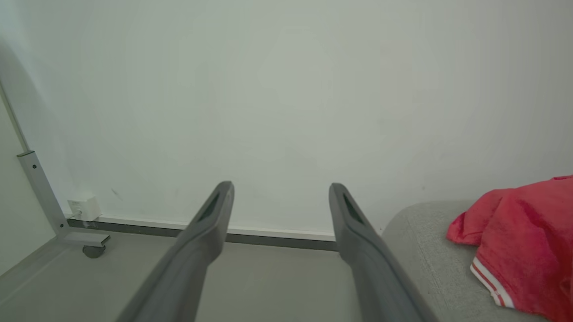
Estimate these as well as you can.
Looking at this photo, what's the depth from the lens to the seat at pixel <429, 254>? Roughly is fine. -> approx. 325 mm
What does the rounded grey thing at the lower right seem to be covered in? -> It seems to be covered in grey woven fabric.
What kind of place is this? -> It is an indoor room with a plain pale wall and a grey floor.
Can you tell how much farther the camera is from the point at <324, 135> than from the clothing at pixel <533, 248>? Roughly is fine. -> approx. 411 mm
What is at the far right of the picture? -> A red garment with white-striped trim
